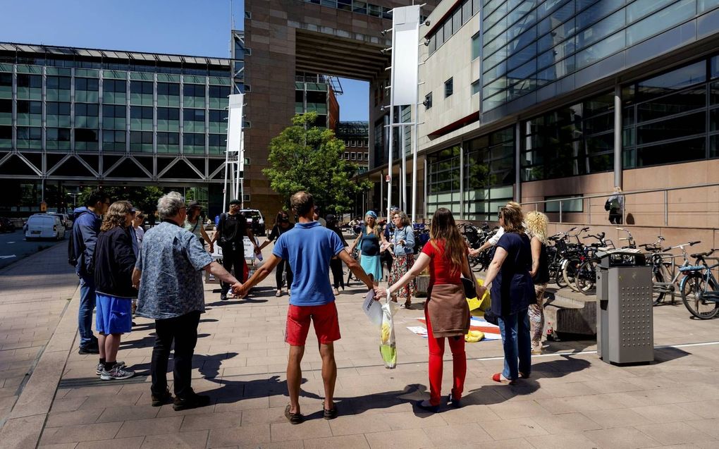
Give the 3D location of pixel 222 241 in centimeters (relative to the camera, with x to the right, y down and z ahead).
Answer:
(-266, 33, 956)

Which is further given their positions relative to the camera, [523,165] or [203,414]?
[523,165]

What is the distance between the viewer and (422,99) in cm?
3269

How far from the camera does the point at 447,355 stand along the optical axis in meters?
5.76

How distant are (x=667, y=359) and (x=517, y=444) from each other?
3.19m

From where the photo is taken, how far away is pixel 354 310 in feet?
28.3

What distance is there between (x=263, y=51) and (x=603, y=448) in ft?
149

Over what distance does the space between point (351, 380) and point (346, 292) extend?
19.7ft

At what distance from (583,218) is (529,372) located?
1220 centimetres

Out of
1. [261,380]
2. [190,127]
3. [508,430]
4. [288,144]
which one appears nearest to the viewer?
[508,430]

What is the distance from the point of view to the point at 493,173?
2277 centimetres

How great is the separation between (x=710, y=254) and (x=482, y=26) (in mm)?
16647

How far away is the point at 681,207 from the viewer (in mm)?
11328

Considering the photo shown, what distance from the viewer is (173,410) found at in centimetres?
414

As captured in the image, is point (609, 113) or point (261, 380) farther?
point (609, 113)

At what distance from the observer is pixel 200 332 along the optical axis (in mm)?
6953

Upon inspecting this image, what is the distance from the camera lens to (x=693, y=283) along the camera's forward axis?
792cm

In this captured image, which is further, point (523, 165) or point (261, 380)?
point (523, 165)

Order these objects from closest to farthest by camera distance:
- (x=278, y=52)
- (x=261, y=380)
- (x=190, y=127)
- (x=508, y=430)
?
(x=508, y=430), (x=261, y=380), (x=278, y=52), (x=190, y=127)

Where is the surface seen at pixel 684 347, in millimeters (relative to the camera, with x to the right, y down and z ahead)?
(4047, 1529, 6141)

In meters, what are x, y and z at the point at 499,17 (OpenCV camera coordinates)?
(5.99, -8.84, 21.08)

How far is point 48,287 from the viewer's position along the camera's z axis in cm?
1151

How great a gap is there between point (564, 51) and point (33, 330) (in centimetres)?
1689
